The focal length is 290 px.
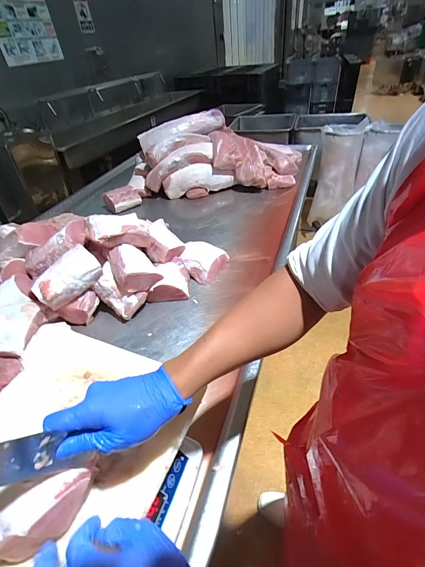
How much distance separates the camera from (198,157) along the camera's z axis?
54.95 inches

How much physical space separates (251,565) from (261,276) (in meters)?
0.99

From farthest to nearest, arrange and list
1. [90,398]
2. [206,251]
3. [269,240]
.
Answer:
[269,240]
[206,251]
[90,398]

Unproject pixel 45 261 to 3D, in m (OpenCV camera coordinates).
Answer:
(-0.485, -0.064, 0.853)

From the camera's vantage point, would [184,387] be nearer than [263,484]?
Yes

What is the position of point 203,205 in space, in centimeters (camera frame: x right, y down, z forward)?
(-4.8, -39.8, 148.7)

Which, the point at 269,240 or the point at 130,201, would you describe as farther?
the point at 130,201

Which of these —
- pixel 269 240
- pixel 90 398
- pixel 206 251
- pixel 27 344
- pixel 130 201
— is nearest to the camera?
pixel 90 398

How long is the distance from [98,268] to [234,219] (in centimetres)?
71.1

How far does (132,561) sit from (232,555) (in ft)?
3.47

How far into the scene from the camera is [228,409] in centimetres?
60.7

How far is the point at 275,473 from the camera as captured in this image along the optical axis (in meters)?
1.25

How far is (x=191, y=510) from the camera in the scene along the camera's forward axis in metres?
0.49

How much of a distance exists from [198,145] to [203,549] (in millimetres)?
1477

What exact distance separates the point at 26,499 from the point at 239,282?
0.71 metres

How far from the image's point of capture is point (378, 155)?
241.8 cm

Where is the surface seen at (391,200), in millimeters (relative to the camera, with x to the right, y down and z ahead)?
(146, -68, 238)

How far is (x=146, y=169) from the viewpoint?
1548mm

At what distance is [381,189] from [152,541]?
1.247 ft

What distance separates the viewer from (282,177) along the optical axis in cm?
143.8

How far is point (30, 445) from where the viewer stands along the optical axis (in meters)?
0.28

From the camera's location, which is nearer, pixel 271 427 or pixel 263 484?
pixel 263 484

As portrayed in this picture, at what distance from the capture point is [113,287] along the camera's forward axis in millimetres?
817
